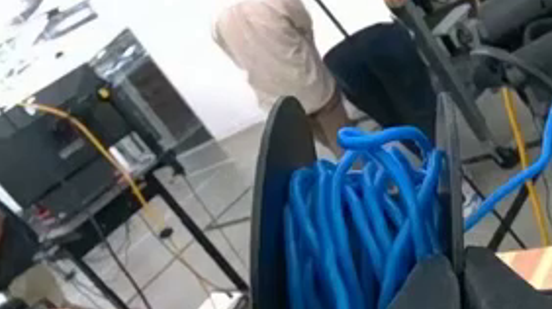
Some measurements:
Q: If I'm looking through this camera, how far away is the surface at 402,49 in m? Round it. Tell me briefly.
A: That's 2.5 meters.
Q: Please identify which of the surface at 173,194 and the surface at 398,286 is nearest the camera. Tell me briefly.
A: Pretty sure it's the surface at 398,286.
Q: depth of the surface at 108,178
Answer in m. Round it. Tell me briefly.
A: 3.0 meters or so.
Q: How far is the surface at 108,178 from the surface at 94,288 in m? Round it. Tell me briefly.
A: It comes to 0.7 meters.
Q: Compute the norm of the vector from the surface at 398,286 to the surface at 402,49. Answer in m. Round it. Tell me briefly.
A: About 2.5 meters apart.
Q: In this picture, how far from the camera is the surface at 94,288 in m? Round it. Tell me briefly.
A: About 3.3 meters.
Q: What's the depth of the surface at 410,184 in this frame in m? Round it. Tell me briefly.
A: The camera is 0.1 meters from the surface at 410,184.
Q: Need depth of the surface at 230,306 from the camera. Answer in m. Round it. Tell me briefly.
A: That's 3.3 meters.
